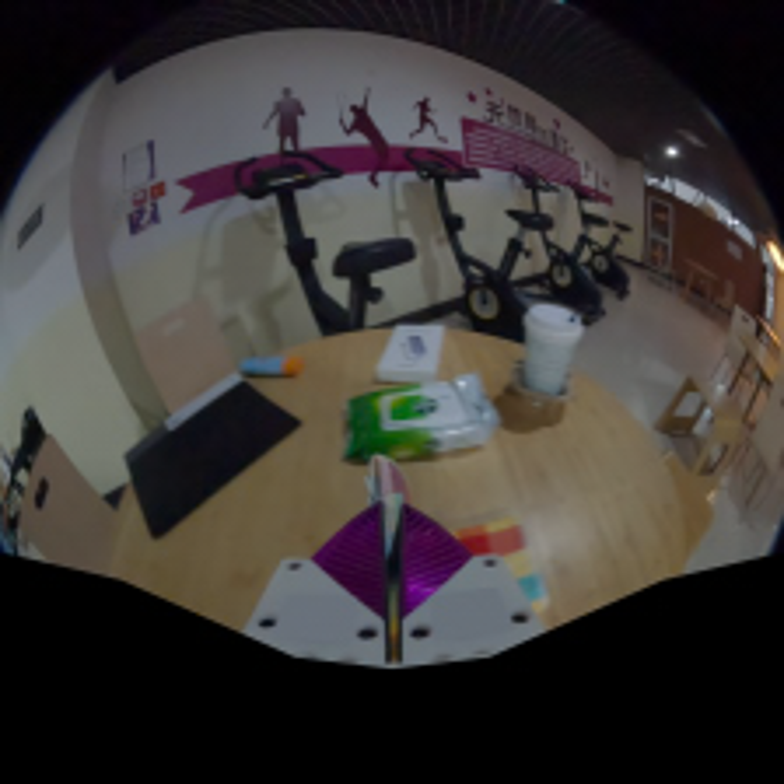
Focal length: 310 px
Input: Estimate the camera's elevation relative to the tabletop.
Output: About 12.8 inches.
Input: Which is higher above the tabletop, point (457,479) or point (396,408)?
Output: Point (396,408).
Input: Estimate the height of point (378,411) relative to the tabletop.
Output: About 1.5 inches.
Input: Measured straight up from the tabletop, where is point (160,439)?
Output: About 0.7 inches.
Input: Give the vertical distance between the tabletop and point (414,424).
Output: About 1.5 inches.
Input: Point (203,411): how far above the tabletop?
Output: About 0.6 inches.
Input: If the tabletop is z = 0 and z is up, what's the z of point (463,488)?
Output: About 0.0 inches.
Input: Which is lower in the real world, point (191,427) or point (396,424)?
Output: Point (191,427).
